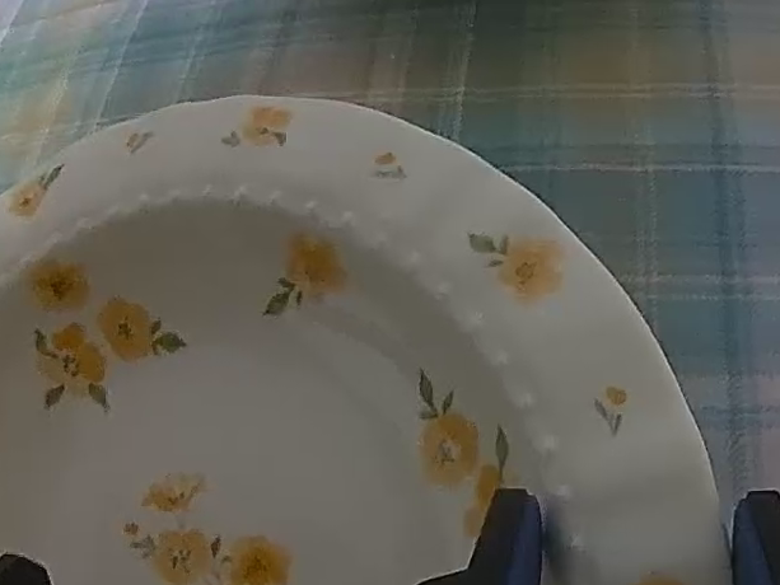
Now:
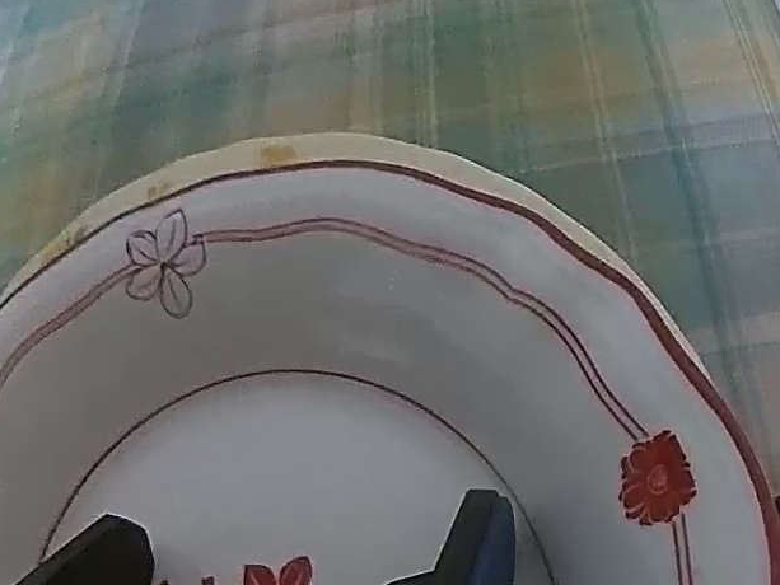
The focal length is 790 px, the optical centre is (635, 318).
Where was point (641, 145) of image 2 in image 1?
[682, 160]
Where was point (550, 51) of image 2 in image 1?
[599, 39]
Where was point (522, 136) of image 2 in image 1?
[552, 130]
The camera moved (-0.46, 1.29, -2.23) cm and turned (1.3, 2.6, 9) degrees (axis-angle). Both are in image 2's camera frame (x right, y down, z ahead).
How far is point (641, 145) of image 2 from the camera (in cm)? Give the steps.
Match in image 1: (682, 160)
Lens distortion: small
With the camera's turn undone = (682, 160) rotated by (-1.3, -2.6, -9) degrees = (622, 176)
Shift in y = 176 - 145 = 31 px
Pixels from centre = 176 - 318 = -142 px
Depth = (focal length * move down - pixels from centre * move ahead) / shift = (790 * 1.29 - (-142) * (-2.23)) / 31 = (1019.1 - 316.66) / 31 = 702.44 / 31 = 22.7 cm
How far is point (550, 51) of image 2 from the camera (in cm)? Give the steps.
Match in image 1: (599, 39)
Lens distortion: too large to triangulate
Depth ~ 23.6 cm
